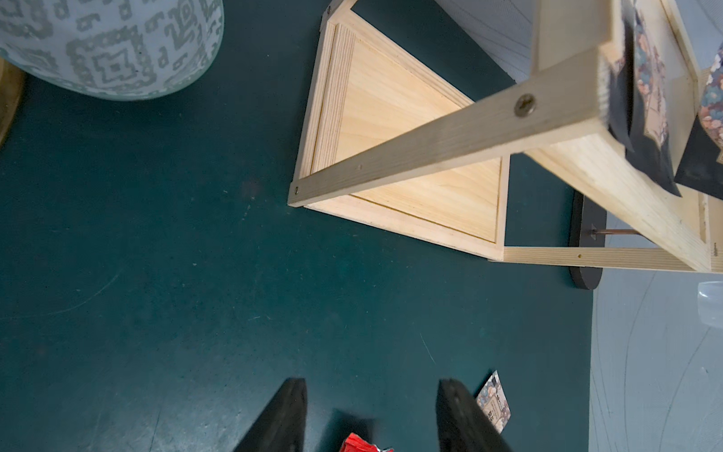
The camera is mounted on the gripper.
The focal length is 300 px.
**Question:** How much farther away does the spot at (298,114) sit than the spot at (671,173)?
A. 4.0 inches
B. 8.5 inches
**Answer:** A

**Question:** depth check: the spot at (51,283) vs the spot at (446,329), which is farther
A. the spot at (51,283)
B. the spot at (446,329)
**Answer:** B

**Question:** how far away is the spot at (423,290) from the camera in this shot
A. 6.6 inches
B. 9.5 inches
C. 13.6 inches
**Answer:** C

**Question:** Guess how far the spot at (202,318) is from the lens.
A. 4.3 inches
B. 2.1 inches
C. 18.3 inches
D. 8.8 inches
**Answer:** D

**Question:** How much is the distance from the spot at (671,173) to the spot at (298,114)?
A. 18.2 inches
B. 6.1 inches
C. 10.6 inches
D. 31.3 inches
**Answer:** C

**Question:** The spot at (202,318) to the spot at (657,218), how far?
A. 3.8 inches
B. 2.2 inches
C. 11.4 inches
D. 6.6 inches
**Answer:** C

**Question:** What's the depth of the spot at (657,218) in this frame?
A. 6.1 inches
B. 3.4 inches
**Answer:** A

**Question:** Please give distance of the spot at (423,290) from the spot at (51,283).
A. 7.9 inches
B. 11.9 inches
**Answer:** B

